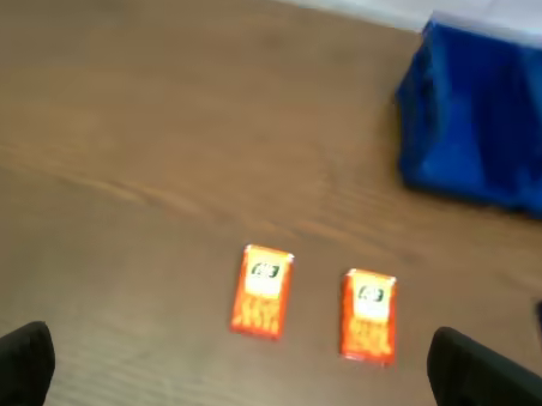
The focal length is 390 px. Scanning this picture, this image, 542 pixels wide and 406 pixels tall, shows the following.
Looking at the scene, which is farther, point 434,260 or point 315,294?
point 434,260

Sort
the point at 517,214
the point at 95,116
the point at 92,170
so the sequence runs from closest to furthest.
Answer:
the point at 92,170
the point at 95,116
the point at 517,214

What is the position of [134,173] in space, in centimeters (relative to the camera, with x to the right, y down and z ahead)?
(-12.1, -2.7, 33.5)

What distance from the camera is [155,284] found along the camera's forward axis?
0.286 m

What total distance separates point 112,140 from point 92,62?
11.2 cm

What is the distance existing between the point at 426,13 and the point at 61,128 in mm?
455

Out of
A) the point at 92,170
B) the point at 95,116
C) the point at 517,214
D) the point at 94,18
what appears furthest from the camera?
the point at 94,18

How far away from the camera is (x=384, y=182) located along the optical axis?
1.249 feet

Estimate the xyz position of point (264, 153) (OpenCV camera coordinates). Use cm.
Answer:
(-0.7, -4.7, 37.3)

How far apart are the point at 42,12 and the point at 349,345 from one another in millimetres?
477

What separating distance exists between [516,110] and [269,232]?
0.835 ft

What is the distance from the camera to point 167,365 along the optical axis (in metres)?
0.258

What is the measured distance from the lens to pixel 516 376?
71mm

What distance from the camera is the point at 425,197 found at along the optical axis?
1.247ft

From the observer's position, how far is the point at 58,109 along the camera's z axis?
356mm

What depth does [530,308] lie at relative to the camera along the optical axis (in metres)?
0.336

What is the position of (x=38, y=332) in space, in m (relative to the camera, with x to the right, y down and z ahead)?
(-0.056, 0.032, 0.089)

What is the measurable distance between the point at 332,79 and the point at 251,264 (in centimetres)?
25.3

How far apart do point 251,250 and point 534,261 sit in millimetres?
253

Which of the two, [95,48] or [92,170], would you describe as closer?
[92,170]

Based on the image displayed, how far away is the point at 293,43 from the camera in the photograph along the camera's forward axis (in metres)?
0.472

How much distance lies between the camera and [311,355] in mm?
281
